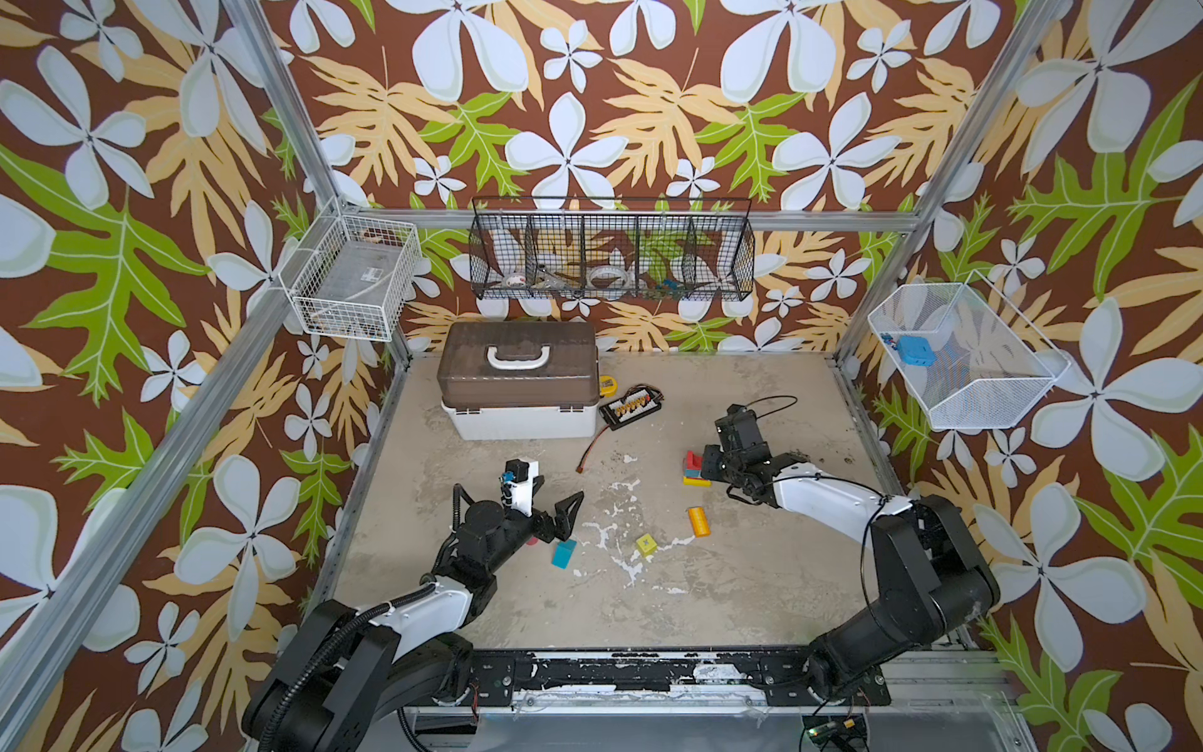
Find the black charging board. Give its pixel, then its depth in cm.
(640, 400), 111.0 cm
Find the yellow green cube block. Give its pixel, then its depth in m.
(646, 544), 0.876 m
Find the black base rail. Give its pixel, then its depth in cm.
(720, 675), 76.4 cm
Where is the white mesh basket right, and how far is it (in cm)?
(990, 366), 78.6 cm
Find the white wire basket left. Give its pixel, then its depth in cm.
(352, 276), 87.3 cm
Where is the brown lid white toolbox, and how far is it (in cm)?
(523, 381), 89.1 cm
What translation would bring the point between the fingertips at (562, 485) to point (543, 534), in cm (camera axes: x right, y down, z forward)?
-2.5, 6.6, -8.0
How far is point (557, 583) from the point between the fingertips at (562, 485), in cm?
19.0
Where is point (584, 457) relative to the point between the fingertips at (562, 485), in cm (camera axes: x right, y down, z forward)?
3.4, -2.8, 18.5
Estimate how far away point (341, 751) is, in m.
0.420
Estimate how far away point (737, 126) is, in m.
0.822
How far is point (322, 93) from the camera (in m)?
0.788
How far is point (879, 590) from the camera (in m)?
0.498
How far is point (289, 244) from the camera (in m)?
0.805
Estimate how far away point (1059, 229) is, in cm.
67.3
